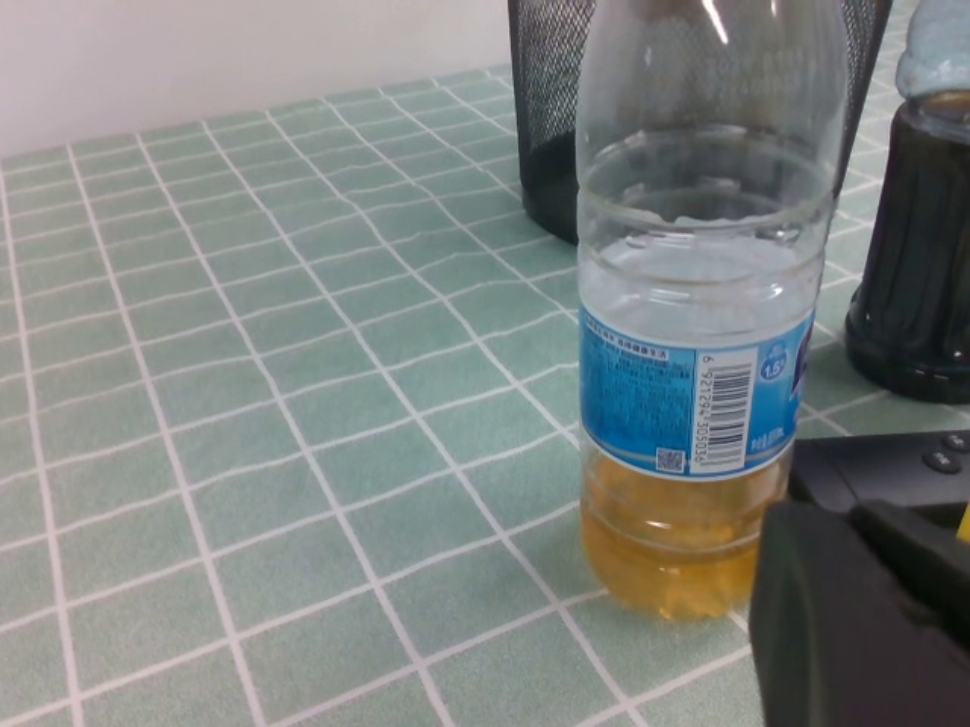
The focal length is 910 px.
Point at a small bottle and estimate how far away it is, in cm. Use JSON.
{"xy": [713, 102], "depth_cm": 20.9}
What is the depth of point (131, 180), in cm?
61.5
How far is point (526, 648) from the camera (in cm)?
28.5
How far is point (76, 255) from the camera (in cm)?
52.7
